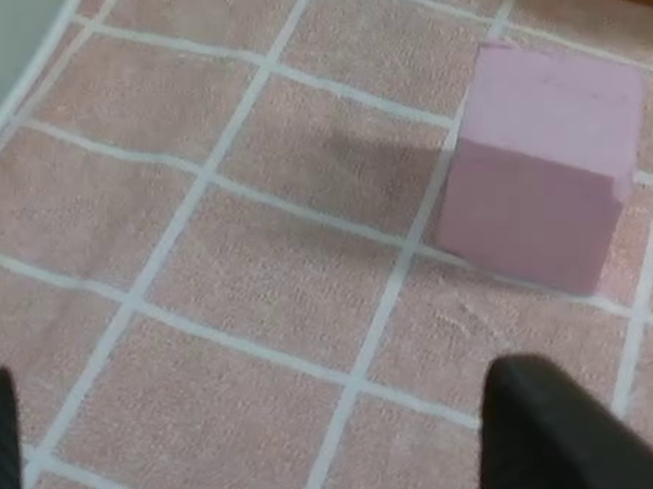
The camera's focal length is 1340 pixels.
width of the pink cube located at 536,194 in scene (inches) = 1.3
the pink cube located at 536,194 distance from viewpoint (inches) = 10.6
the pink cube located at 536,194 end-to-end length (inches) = 1.9
